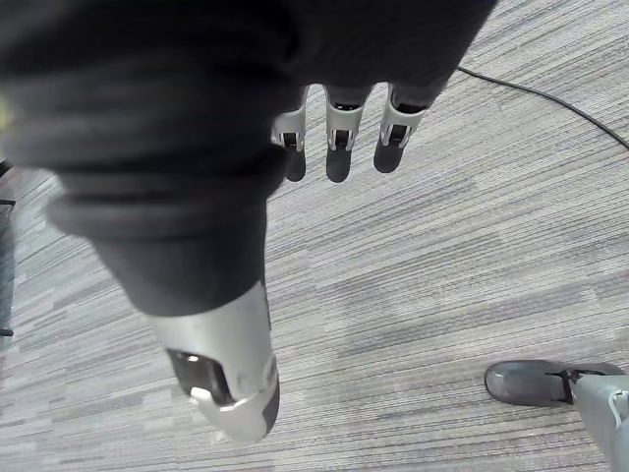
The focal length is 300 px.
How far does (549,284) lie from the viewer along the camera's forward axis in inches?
18.16

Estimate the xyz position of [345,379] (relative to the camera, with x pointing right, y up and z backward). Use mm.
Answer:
(75, -253, -566)

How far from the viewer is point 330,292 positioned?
624 mm

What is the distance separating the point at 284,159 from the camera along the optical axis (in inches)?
2.10

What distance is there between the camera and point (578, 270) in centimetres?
44.8

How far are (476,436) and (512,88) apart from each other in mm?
611

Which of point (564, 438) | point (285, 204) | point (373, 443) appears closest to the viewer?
point (564, 438)

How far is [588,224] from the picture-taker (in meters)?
0.457

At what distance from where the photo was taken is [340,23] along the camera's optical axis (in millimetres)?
42

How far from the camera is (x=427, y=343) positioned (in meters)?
0.517

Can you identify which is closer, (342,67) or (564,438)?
(342,67)

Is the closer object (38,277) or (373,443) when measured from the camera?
(373,443)

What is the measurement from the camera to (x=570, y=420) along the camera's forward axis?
410 mm

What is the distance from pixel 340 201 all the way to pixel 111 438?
2.971 ft

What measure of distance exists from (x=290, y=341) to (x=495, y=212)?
0.466 metres

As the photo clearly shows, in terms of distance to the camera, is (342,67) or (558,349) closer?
(342,67)

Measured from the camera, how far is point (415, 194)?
59.1 cm

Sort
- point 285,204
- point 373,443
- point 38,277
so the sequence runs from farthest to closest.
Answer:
point 38,277, point 285,204, point 373,443

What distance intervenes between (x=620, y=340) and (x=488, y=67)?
52.4 cm

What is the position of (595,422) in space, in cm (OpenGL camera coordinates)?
(33.1, -20.2, -33.1)

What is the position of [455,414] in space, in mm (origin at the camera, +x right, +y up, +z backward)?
(237, -267, -471)

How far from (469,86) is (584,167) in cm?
25.8

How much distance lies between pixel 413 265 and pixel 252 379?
54.1 cm
